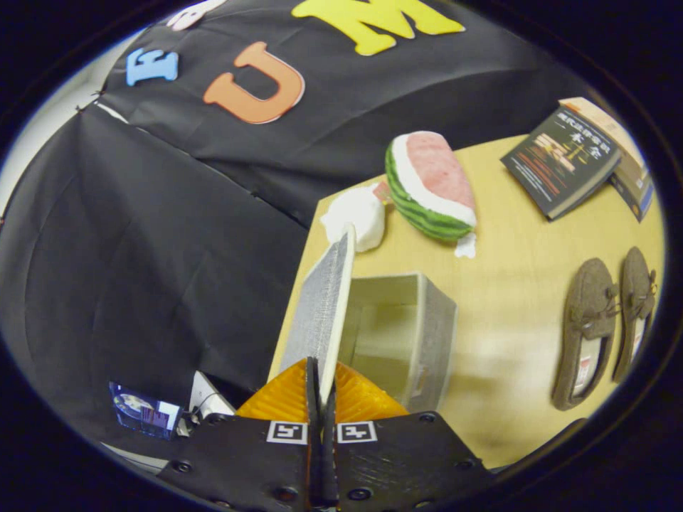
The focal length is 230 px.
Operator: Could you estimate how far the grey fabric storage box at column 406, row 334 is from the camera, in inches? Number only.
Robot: 13.6
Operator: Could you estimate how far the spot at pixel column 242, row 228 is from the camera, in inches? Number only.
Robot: 37.1
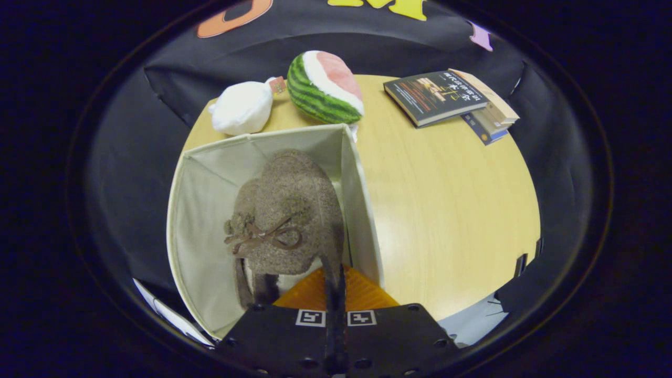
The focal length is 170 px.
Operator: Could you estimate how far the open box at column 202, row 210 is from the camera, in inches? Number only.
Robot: 6.4
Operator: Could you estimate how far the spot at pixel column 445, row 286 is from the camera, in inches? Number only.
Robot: 8.9
